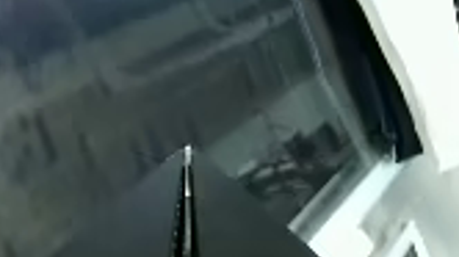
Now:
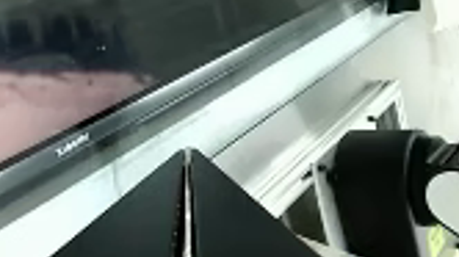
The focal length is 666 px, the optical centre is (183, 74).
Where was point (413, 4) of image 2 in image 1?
[416, 148]
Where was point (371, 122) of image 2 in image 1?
out of view
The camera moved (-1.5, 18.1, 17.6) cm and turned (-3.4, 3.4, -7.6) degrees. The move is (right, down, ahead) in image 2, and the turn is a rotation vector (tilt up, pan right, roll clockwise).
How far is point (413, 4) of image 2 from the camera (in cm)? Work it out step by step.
Match in image 1: (416, 148)
Lens distortion: small
With the camera's turn undone = (416, 148) rotated by (3.4, -3.4, 7.6) degrees = (362, 134)
Shift in y = 134 - 4 = 130 px
Pixels from centre = 134 - 74 = 60 px
Depth = (focal length * move down - pixels from centre * move ahead) / shift = (666 * 18.1 - 60 * 17.6) / 130 = (12054.6 - 1056) / 130 = 10998.6 / 130 = 84.6 cm
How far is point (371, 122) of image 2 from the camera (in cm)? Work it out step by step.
Match in image 1: out of view, so can't triangulate
Depth: about 73.3 cm
